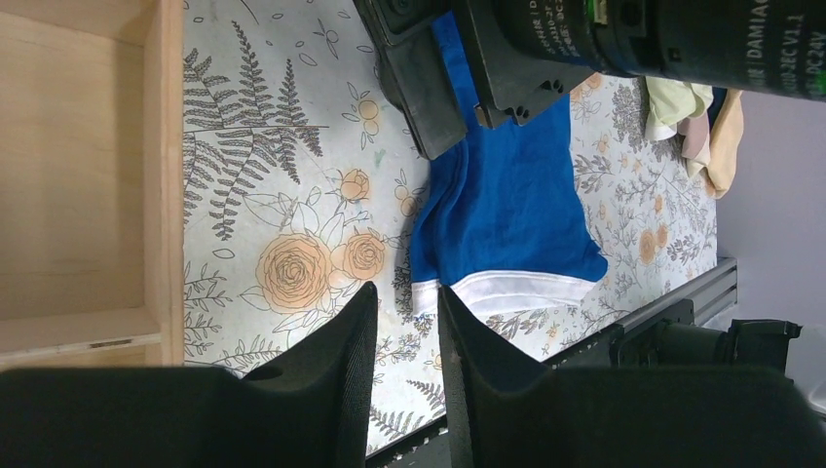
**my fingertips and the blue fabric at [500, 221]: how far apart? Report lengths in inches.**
6.2 in

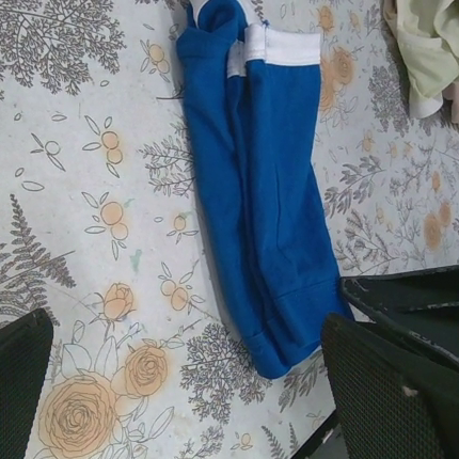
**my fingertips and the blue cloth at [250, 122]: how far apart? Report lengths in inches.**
5.8 in

